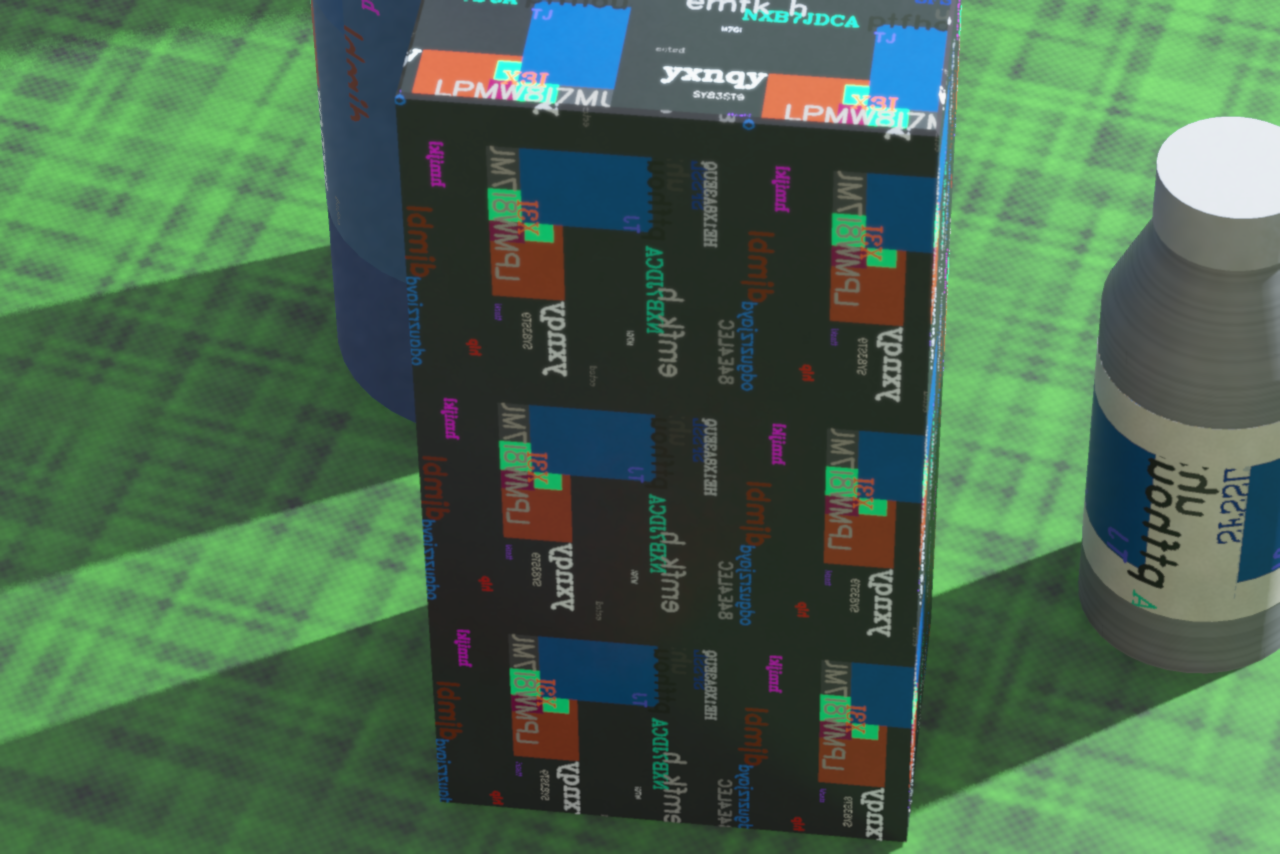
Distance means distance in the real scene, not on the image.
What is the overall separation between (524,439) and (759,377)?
0.154 ft

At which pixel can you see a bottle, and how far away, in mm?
(1191, 413), 826 mm

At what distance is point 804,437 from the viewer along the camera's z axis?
77.0 cm

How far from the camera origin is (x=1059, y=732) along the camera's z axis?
86.2 centimetres

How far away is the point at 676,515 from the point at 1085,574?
0.414 feet

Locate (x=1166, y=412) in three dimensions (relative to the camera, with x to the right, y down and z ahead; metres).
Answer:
(0.101, -0.003, 0.829)

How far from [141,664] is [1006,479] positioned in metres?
0.187

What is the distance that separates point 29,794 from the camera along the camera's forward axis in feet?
2.797

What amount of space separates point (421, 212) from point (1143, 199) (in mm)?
282

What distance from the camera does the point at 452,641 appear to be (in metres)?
0.817

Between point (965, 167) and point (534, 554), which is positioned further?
point (965, 167)

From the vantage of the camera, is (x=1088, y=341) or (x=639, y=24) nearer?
(x=639, y=24)

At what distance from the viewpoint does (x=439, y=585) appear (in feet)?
2.648

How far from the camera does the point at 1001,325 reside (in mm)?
951

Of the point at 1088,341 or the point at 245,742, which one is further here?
the point at 1088,341

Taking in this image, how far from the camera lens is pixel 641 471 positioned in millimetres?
781

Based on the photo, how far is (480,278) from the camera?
0.754 meters

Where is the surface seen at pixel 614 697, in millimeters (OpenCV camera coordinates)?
(-5, 52, 822)
